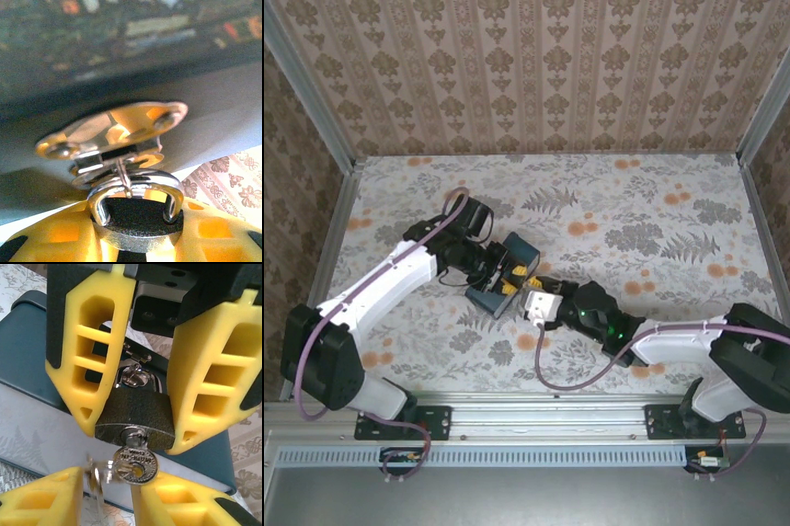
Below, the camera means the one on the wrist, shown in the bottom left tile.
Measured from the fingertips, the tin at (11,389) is 2.6 inches away.
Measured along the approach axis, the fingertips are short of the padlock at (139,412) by 0.2 inches.
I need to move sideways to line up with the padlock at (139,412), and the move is 0.5 inches right.
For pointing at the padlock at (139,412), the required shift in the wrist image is up.
